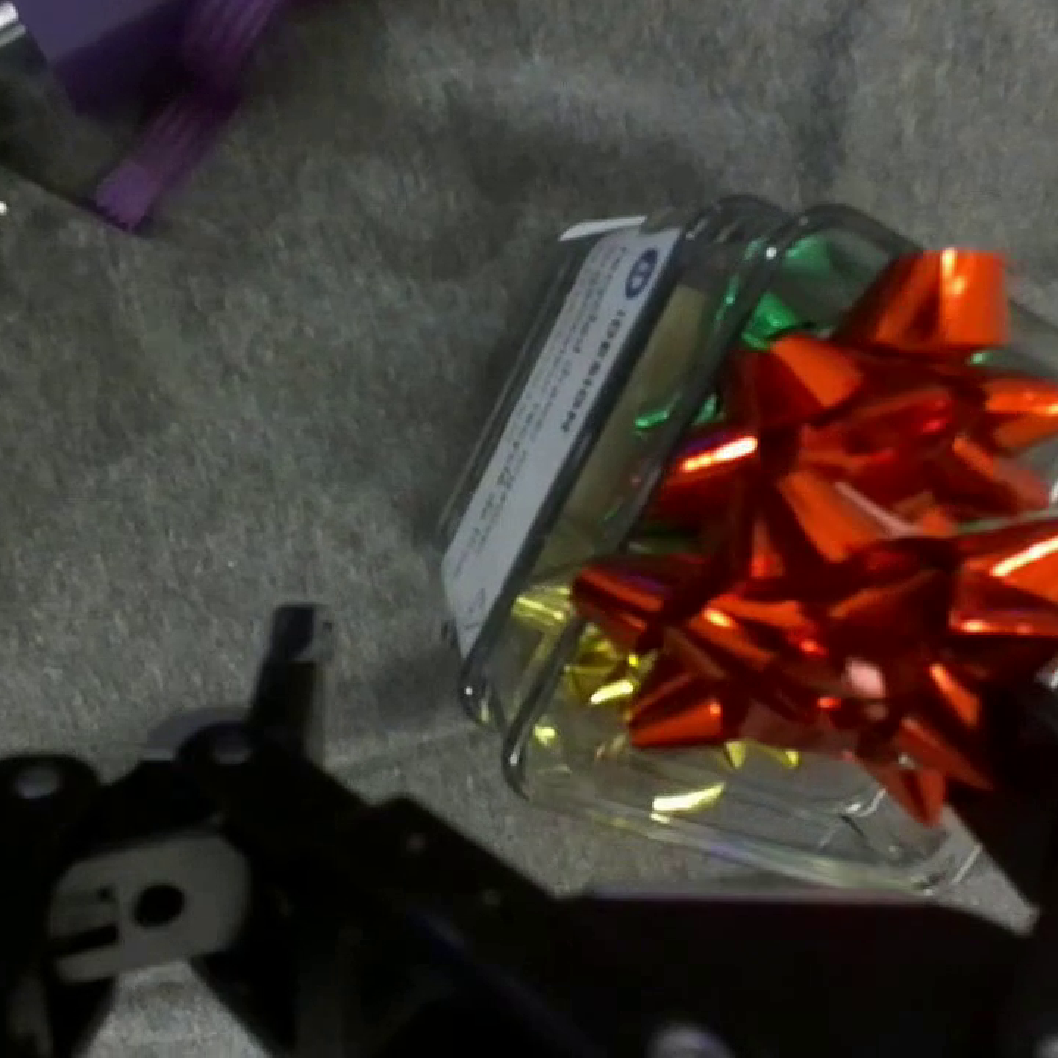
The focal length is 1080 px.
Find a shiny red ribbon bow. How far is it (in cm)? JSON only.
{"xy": [850, 612], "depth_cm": 14.0}
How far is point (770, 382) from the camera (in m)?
0.150
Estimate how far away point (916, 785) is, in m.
0.145
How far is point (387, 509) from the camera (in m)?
0.263
